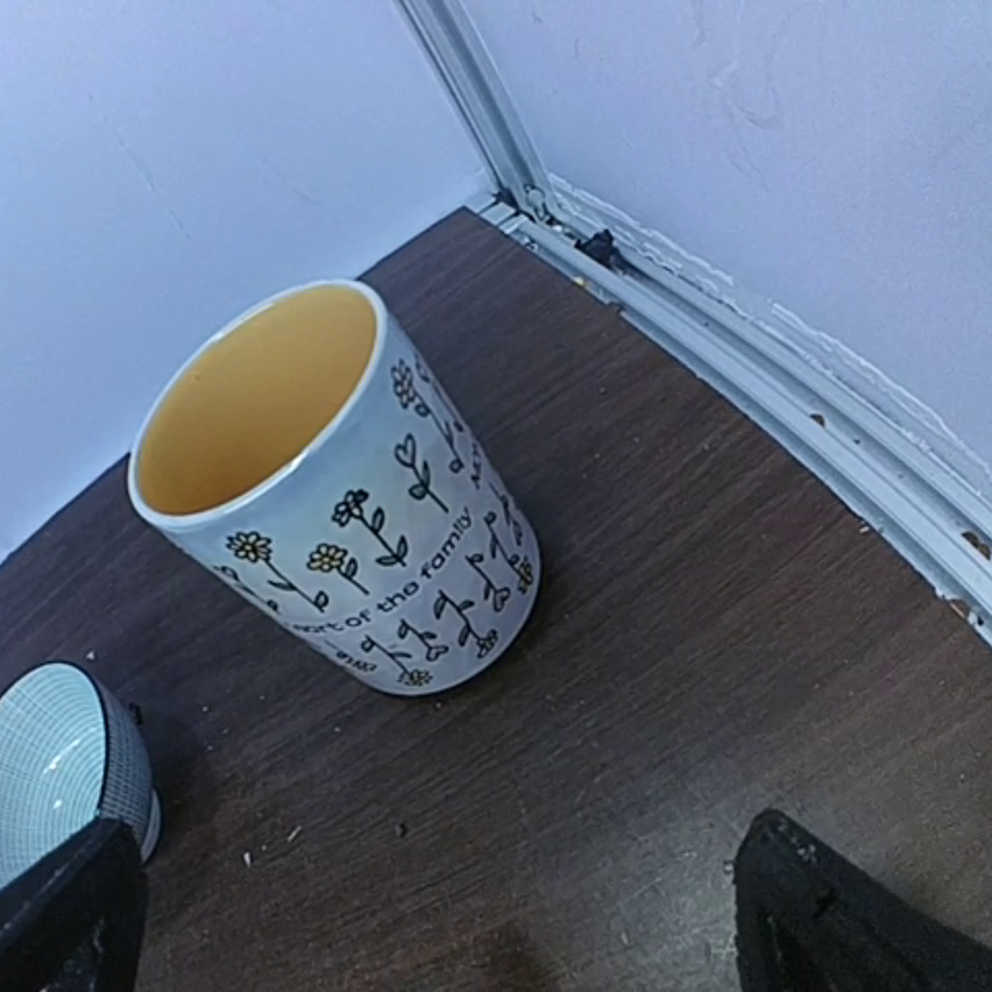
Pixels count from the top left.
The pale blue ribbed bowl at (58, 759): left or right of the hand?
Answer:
left
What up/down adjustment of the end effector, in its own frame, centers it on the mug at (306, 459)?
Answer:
31 mm up
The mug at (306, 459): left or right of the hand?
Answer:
left
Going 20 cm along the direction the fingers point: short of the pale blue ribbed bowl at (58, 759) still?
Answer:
no
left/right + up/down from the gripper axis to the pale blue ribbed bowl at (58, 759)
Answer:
166 mm left / 131 mm down
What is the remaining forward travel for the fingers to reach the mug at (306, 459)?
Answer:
about 83 mm
